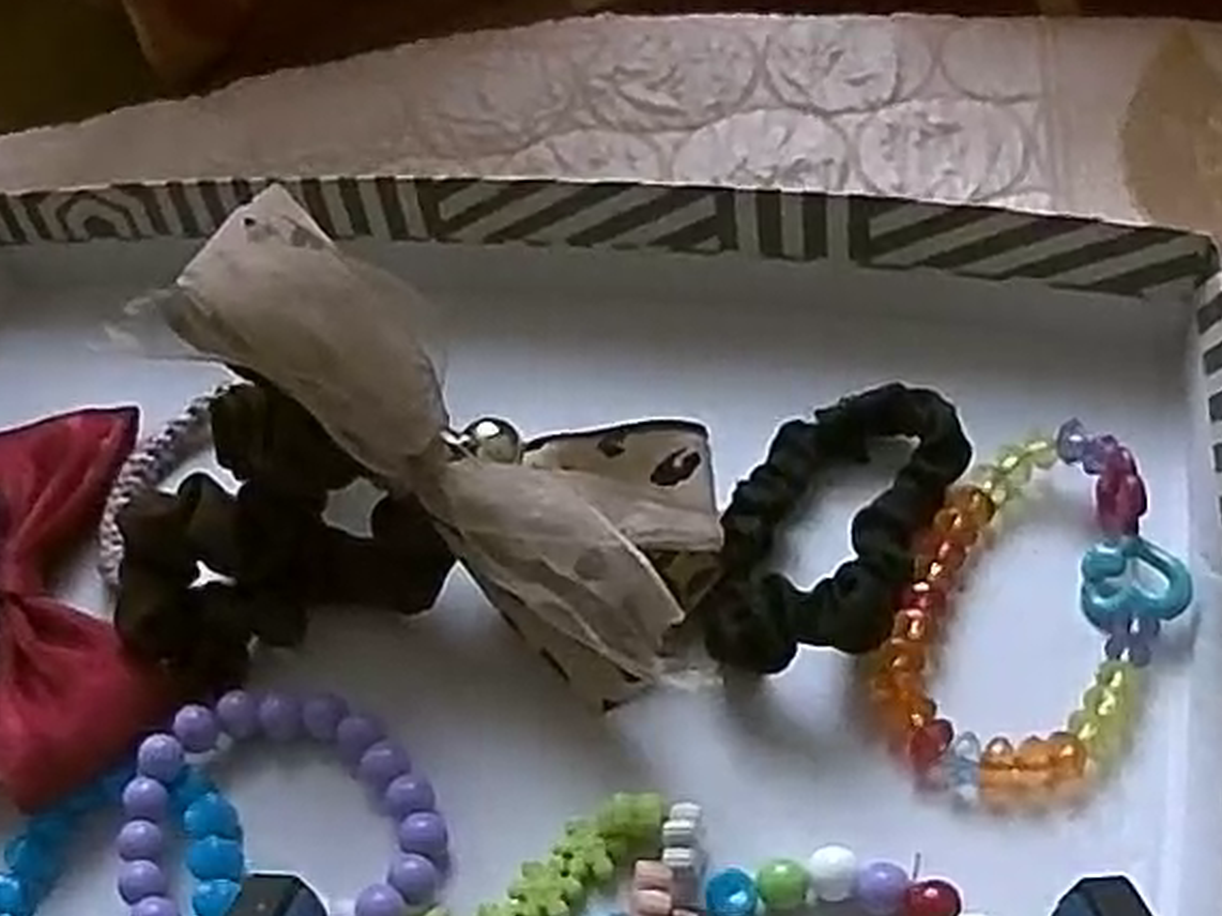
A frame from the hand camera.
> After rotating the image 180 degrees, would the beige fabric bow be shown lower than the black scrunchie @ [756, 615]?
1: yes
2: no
1
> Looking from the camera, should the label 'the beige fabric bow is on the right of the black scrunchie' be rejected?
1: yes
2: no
1
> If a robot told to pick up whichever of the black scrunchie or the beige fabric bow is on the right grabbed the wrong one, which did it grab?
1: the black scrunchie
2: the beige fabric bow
2
